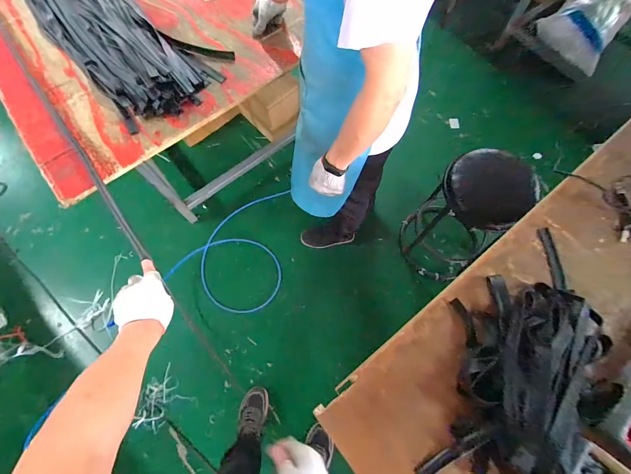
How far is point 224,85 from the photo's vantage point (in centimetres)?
88.3

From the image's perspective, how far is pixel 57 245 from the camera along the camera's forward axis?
1465 millimetres

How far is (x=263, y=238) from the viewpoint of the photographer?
1577 mm

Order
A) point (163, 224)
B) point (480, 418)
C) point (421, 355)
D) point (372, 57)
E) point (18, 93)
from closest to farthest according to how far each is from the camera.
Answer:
point (372, 57)
point (480, 418)
point (421, 355)
point (18, 93)
point (163, 224)

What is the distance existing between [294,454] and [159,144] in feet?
2.580

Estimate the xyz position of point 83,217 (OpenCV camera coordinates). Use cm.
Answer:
(-113.8, -9.5, 149.5)

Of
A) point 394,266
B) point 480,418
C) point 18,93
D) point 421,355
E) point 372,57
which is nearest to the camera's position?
point 372,57

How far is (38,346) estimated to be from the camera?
4.345 ft

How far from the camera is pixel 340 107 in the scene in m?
0.627

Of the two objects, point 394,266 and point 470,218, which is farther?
point 394,266

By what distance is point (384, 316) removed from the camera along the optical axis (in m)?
1.415

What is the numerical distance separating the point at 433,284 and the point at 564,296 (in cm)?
79.5

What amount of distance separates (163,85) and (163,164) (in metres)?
0.943

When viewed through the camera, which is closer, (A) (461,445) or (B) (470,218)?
(A) (461,445)

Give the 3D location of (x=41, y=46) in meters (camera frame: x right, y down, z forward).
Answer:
(-0.844, -0.586, 0.934)

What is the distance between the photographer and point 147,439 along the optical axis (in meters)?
1.187

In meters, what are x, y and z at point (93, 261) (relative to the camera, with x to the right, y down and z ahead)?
(-1.070, 0.118, 1.477)

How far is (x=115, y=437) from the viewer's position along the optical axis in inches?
14.84

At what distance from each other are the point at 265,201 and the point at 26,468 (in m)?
1.322

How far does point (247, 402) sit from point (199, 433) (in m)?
0.212

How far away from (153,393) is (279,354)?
527mm

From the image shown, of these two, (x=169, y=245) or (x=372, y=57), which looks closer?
(x=372, y=57)

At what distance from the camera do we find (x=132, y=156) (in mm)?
808
